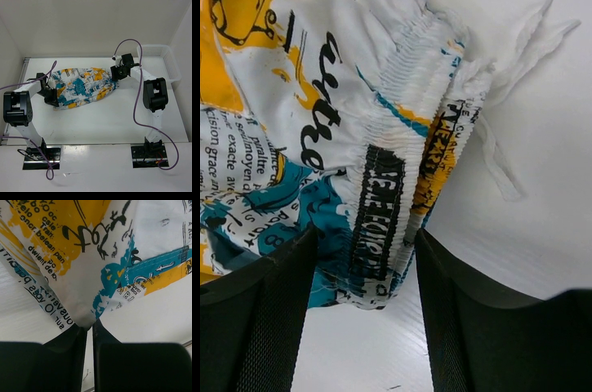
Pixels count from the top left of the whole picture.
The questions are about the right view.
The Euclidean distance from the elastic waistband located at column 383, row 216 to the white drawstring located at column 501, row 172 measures 0.081 m.
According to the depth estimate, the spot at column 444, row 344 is 0.087 m from the camera.
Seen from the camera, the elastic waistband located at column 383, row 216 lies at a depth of 0.138 m.
